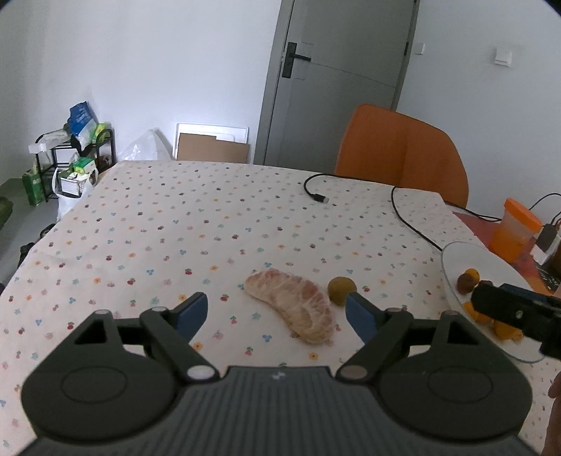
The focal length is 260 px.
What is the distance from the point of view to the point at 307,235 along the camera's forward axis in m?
0.32

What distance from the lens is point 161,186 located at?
35.9 cm

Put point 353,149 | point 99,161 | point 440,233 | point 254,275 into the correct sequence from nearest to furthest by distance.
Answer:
1. point 254,275
2. point 440,233
3. point 353,149
4. point 99,161

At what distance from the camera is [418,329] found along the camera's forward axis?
0.271ft

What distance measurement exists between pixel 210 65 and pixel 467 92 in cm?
141.8

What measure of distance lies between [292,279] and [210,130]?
4.977 feet

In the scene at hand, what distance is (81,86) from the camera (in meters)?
1.17

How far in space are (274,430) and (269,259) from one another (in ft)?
0.76

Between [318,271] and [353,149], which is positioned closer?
[318,271]

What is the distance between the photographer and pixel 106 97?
1264 mm

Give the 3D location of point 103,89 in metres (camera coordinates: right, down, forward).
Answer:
(-1.149, -0.953, 1.231)

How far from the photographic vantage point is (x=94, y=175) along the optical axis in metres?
1.24

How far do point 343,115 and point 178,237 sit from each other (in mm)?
1564

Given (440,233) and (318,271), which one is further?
(440,233)

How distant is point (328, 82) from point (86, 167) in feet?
5.04

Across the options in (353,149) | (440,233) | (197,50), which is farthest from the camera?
(197,50)

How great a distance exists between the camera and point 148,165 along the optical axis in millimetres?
417

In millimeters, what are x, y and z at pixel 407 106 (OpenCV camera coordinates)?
(826, -821, 1387)

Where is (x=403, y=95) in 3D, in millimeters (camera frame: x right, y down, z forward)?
(828, -925, 1412)

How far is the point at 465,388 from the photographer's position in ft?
0.14

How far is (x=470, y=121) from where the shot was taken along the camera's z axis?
0.89 metres

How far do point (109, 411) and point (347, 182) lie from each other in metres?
0.50

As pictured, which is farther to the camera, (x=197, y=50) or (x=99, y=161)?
(x=99, y=161)
